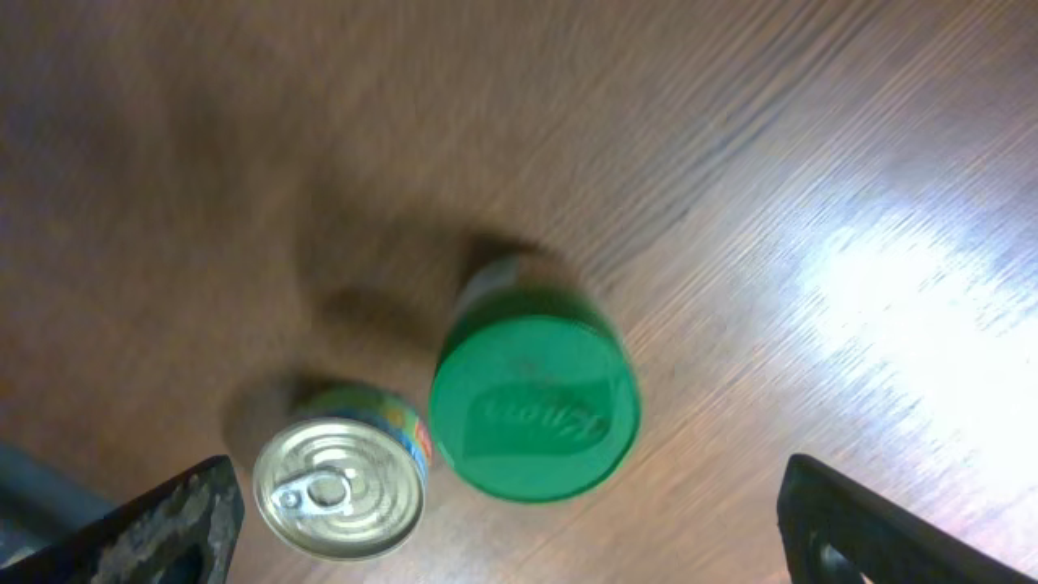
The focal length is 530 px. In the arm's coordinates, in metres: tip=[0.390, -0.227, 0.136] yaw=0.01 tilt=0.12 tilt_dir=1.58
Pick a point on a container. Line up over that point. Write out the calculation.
Container: pixel (536, 411)
Going straight down, the gripper lands at: (515, 344)
Offset right in the image ≈ 0.007 m
Offset up in the image ≈ -0.022 m
Image right, in the arm's axes = (cos(yaw), sin(yaw)) = (cos(0.01), sin(0.01)) = (1.000, 0.010)
Image up, in the arm's axes = (-sin(yaw), cos(yaw)) = (-0.010, 1.000)
Move = offset right * image right + offset up * image up = 0.007 * (1.000, 0.010) + (-0.022) * (-0.010, 1.000) = (0.007, -0.022) m
Target = tip + move = (0.390, -0.227) + (0.007, -0.022) = (0.397, -0.249) m
Distance to move = sqrt(0.007^2 + (-0.022)^2) = 0.023 m
Lined up to begin with (within 0.02 m)? 0.023 >= 0.02, so no
